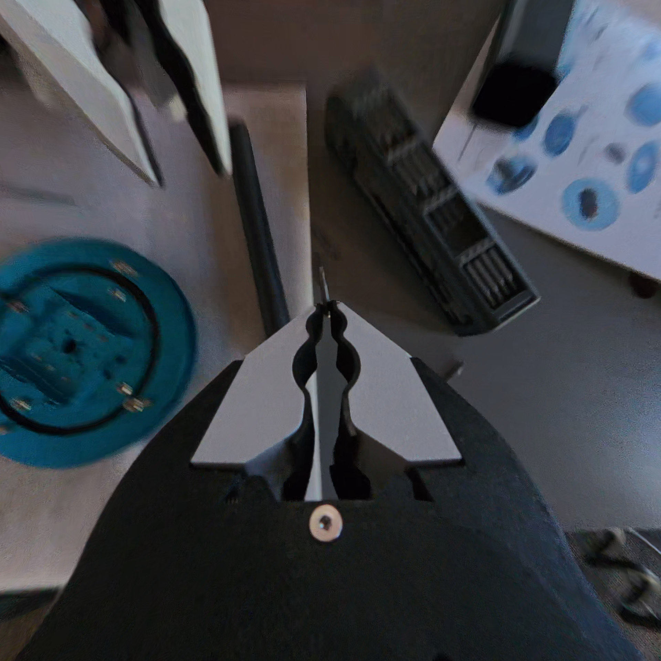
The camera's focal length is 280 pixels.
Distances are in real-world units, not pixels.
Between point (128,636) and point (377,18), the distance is 34 cm.
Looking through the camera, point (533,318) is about 20 cm away.
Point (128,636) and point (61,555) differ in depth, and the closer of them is point (128,636).
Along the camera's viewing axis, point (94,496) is 16 cm out.
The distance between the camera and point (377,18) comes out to 22 cm.
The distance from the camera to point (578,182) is 20 cm.
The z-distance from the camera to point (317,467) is 17 cm.
